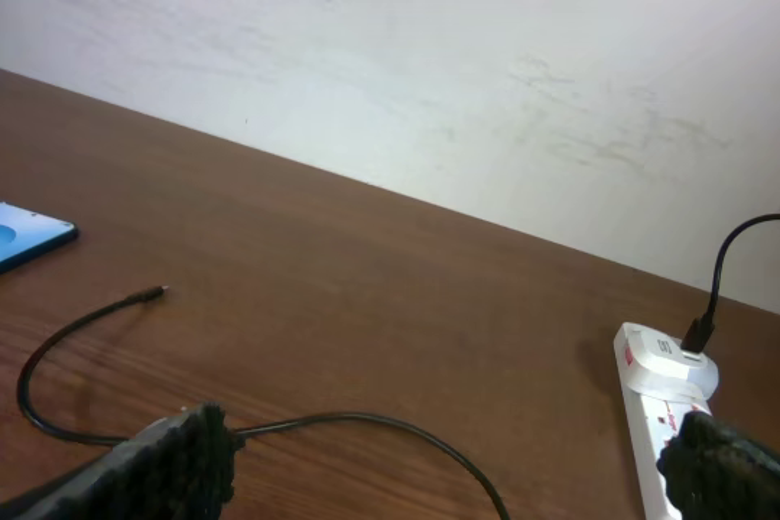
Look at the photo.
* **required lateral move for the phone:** left
